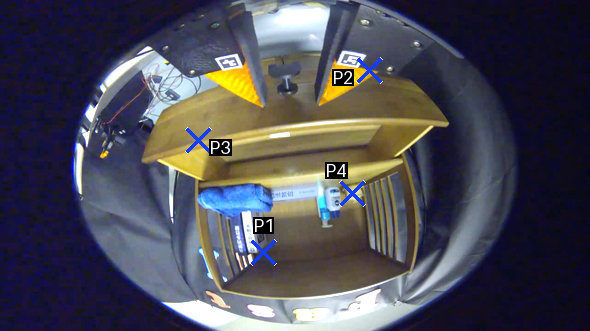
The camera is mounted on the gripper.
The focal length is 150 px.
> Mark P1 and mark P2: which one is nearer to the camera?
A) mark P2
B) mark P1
A) mark P2
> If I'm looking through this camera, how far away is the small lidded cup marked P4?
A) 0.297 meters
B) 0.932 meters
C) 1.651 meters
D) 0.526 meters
D) 0.526 meters
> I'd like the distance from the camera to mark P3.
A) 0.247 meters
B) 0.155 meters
B) 0.155 meters
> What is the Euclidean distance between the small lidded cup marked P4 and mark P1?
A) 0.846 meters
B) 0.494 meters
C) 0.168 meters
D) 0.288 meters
B) 0.494 meters
